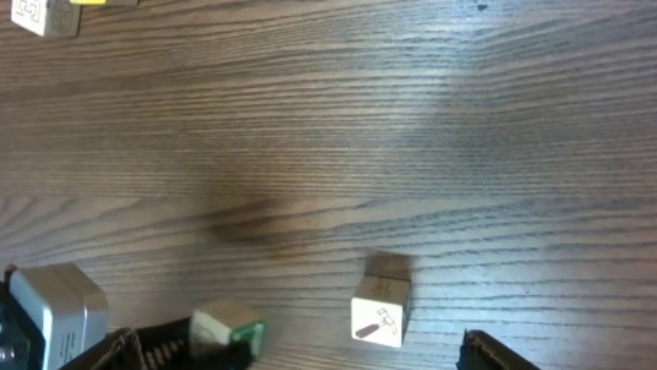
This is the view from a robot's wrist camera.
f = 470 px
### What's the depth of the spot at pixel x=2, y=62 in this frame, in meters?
0.35 meters

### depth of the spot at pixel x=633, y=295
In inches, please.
10 inches

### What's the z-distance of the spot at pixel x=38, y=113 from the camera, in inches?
14 inches

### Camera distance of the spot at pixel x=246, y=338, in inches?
10 inches

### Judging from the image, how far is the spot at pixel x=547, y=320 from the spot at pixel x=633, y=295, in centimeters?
4 centimeters

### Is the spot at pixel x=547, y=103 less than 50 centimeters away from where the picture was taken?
Yes

